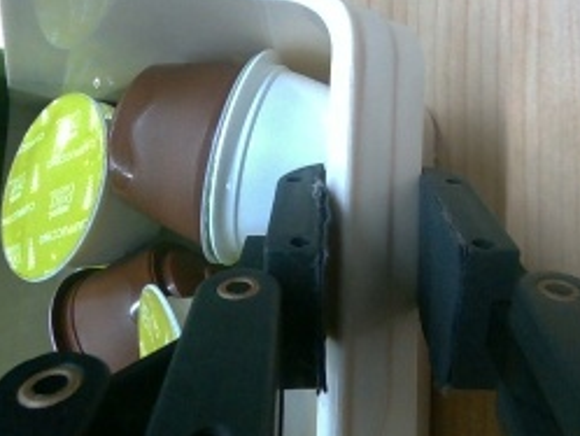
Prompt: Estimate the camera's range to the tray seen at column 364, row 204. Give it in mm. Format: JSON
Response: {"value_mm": 91}

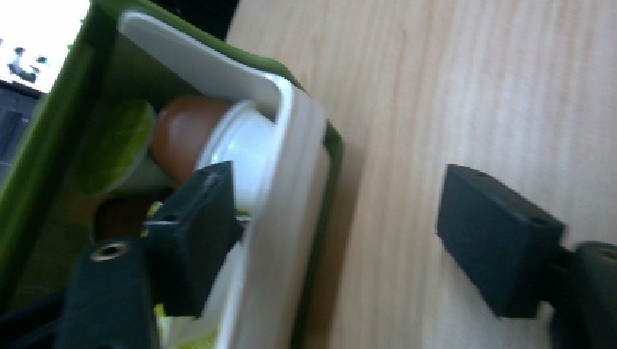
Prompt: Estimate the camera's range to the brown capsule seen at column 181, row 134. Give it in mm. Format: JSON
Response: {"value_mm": 136}

